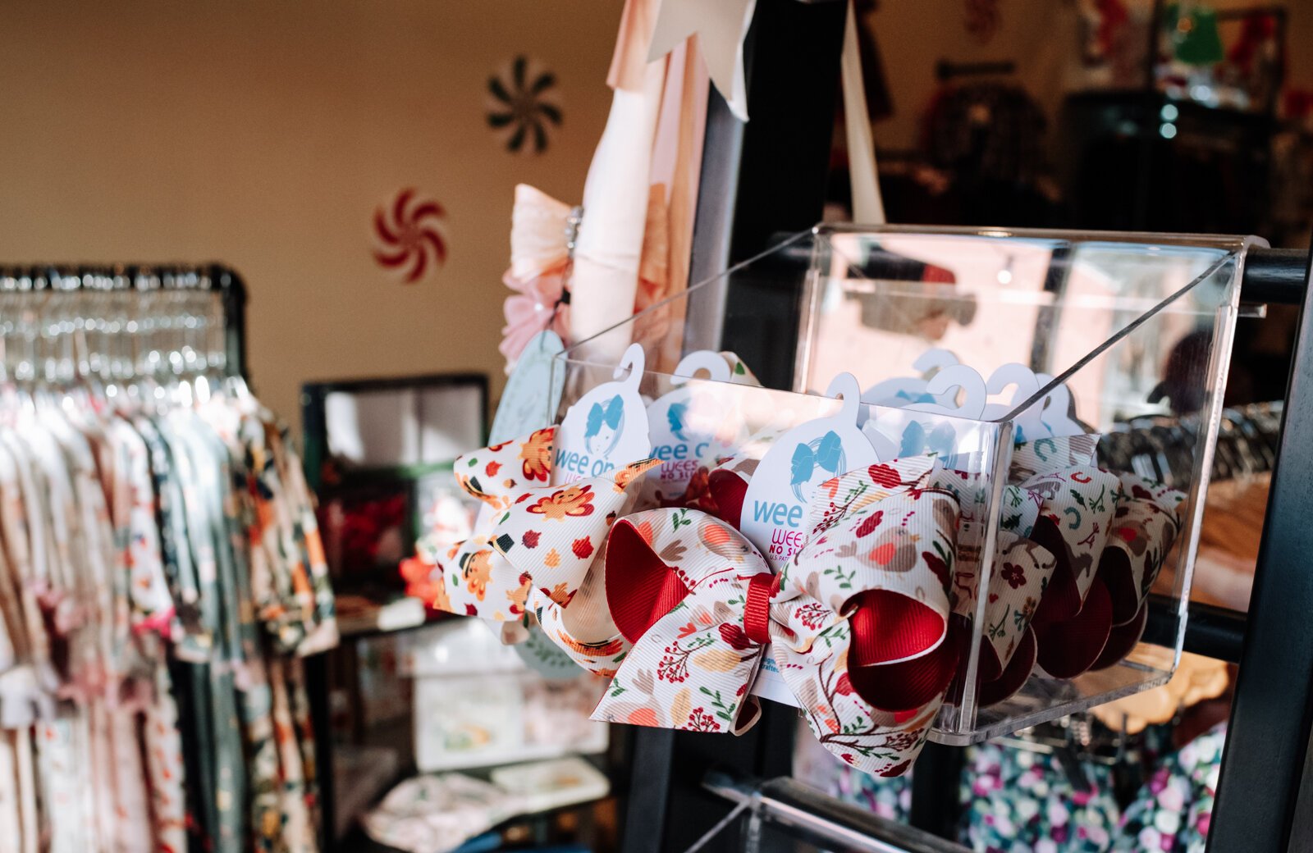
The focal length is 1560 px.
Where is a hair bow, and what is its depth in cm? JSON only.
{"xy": [804, 612], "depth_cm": 56.1}
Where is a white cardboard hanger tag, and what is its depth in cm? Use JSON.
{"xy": [604, 426], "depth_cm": 68.4}
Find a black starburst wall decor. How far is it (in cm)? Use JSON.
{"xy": [523, 105], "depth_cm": 237.7}
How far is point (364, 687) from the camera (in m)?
1.75
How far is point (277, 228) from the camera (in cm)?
211.2
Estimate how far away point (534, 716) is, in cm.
183.9
